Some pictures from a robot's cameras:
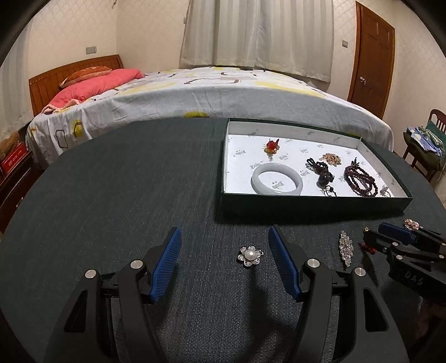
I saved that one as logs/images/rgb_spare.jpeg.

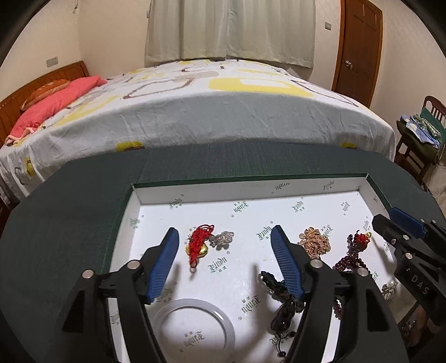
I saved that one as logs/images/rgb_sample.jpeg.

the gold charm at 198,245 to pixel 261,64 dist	1480 millimeters
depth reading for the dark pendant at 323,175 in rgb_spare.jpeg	215 millimeters
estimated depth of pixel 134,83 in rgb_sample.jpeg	577 millimeters
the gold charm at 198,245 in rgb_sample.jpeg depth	147 millimeters
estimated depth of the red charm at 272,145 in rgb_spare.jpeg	273 millimeters
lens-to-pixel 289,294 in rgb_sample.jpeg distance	115 millimeters
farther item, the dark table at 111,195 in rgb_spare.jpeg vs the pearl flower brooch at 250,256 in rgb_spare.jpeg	The dark table
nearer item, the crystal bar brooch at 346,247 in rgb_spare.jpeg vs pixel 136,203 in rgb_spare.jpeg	The crystal bar brooch at 346,247 in rgb_spare.jpeg
